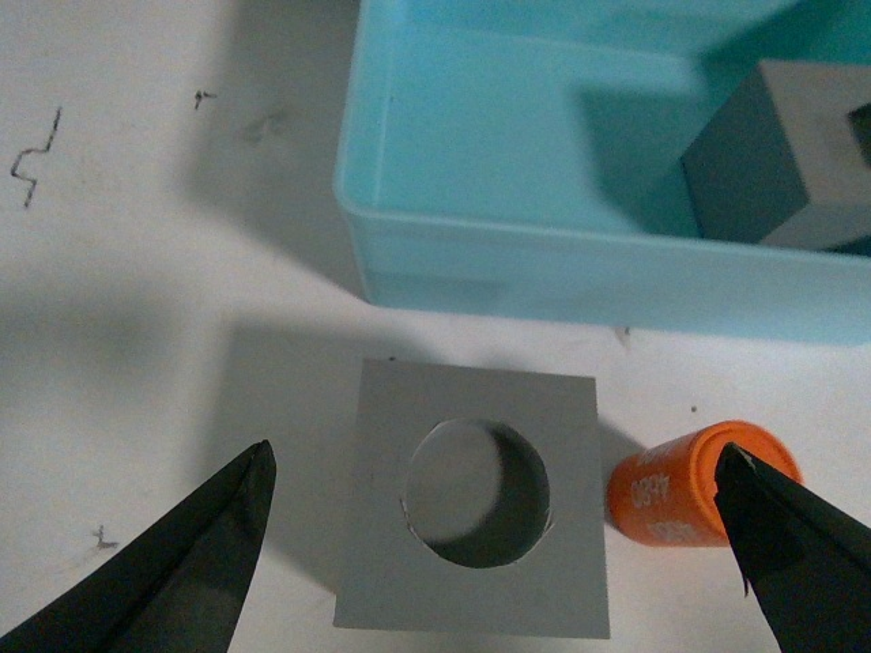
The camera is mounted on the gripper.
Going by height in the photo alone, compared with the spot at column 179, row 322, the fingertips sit lower.
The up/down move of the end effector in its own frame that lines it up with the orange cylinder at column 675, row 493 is 8.4 centimeters down.
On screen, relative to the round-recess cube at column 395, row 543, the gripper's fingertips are higher.
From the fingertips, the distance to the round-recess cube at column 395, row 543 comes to 8.9 centimeters.
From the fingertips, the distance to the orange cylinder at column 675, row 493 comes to 13.6 centimeters.
